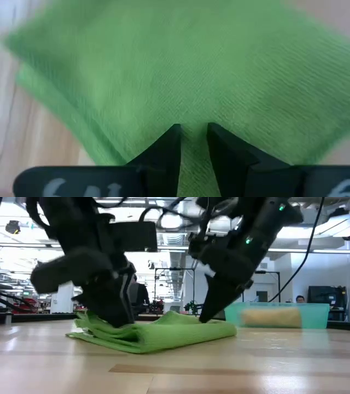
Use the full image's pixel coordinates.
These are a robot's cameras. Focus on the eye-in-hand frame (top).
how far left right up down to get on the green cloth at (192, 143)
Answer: left by 0.000 m, down by 0.006 m
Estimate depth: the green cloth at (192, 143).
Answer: about 0.107 m
